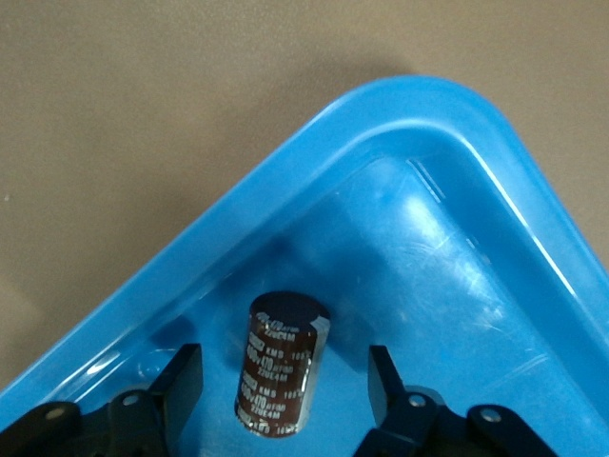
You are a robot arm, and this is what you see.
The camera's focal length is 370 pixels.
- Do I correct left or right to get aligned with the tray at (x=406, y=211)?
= right
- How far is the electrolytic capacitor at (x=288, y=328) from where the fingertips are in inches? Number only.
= 2
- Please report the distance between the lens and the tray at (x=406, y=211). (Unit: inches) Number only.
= 5
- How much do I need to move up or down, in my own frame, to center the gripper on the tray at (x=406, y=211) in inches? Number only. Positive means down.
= -3
